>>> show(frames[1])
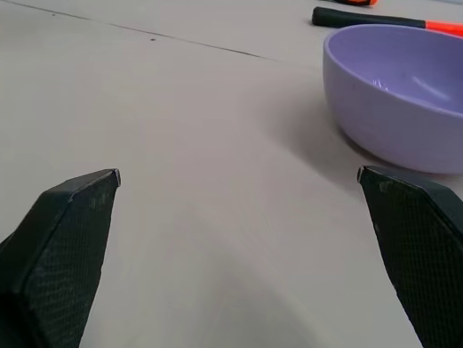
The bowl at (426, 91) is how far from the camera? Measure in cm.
About 26.2 centimeters from the camera.
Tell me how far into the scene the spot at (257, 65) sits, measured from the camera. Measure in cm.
32.3 centimeters.
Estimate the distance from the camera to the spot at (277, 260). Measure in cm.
The depth is 15.4 centimeters.
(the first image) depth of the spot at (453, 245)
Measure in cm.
Roughly 6.4 centimeters from the viewpoint.
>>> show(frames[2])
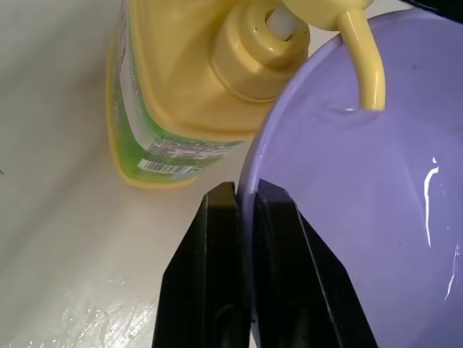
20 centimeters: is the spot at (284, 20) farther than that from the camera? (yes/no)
no
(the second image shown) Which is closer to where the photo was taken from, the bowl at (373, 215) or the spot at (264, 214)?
The spot at (264, 214) is nearer the lens.
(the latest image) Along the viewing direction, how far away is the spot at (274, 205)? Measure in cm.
It's about 7.8 centimeters away.
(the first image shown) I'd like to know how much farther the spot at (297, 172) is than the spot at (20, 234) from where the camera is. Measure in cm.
By about 14.1 centimeters.
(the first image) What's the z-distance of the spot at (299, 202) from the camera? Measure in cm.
Roughly 18.5 centimeters.
